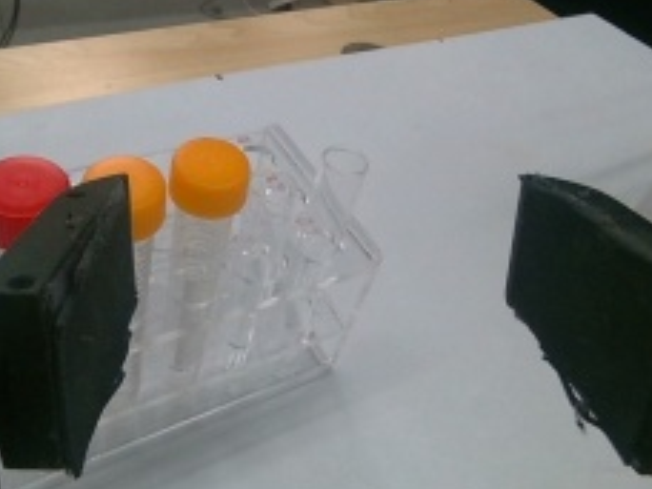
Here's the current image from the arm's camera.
Question: If the wrist camera were rolled a full turn about its viewing axis before the shot, which side of the red cap seen at [21, 184] would the orange-capped plastic tube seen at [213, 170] appear on, left or right?
a) right
b) left
Answer: a)

Question: If this image were projected onto a thin translucent screen, which side of the red cap seen at [21, 184] would the orange-capped plastic tube seem to be on, left or right, to someone standing behind the screen?
a) right
b) left
Answer: b)

